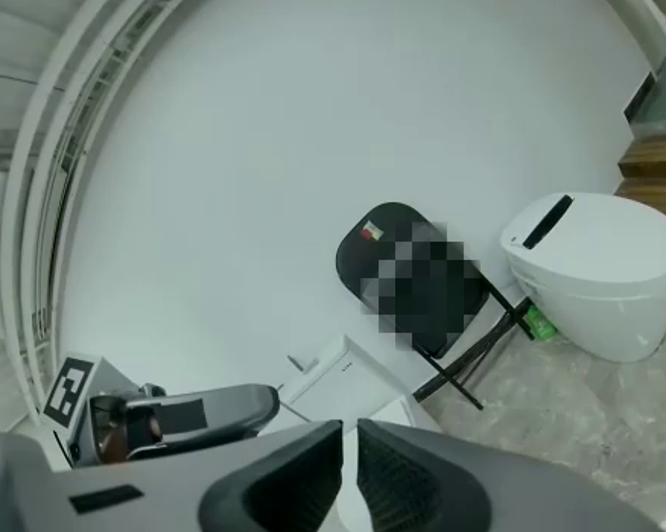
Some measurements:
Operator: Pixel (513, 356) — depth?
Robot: 894 mm
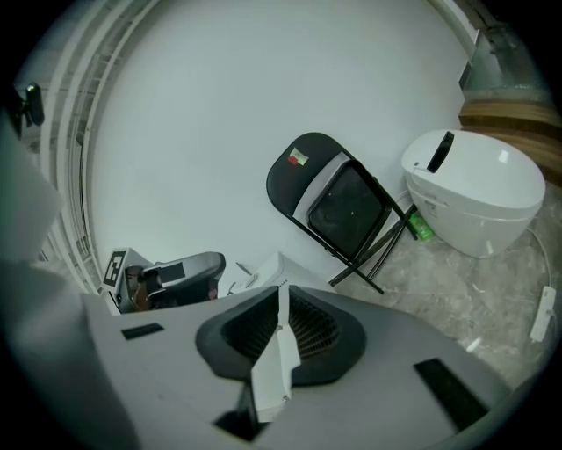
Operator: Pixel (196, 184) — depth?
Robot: 673 mm
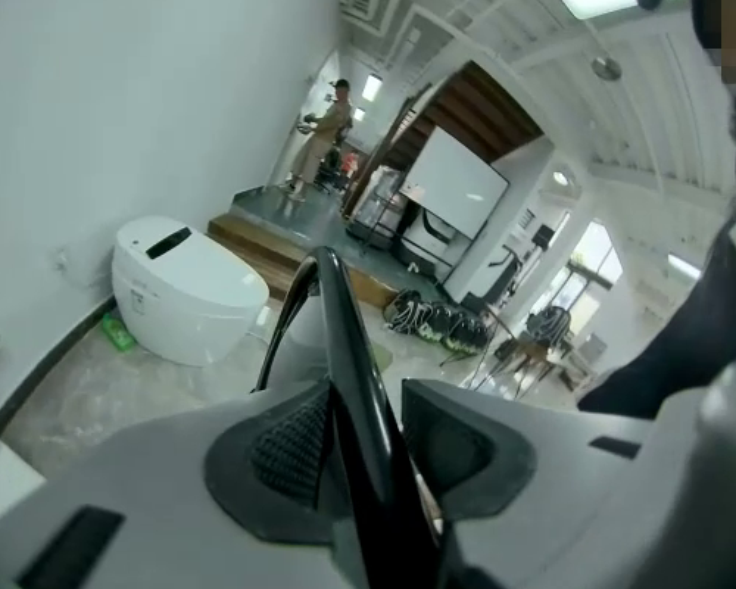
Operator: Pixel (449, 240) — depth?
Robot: 3116 mm
